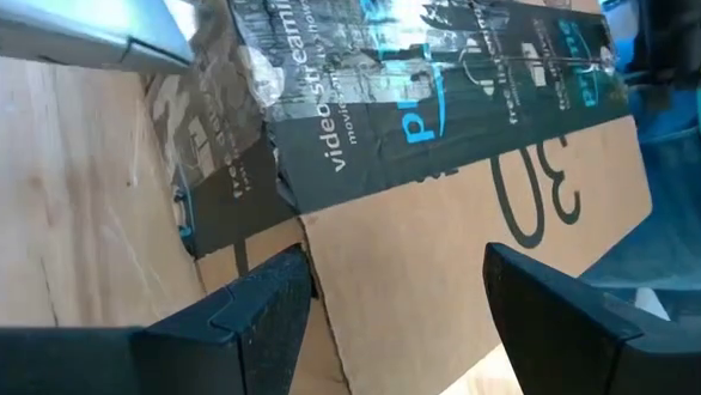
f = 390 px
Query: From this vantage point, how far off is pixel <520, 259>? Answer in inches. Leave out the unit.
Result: 3.5
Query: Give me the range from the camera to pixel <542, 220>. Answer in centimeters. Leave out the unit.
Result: 16.9
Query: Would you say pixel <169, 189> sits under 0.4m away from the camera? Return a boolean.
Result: true
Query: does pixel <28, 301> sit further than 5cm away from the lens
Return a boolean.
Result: true
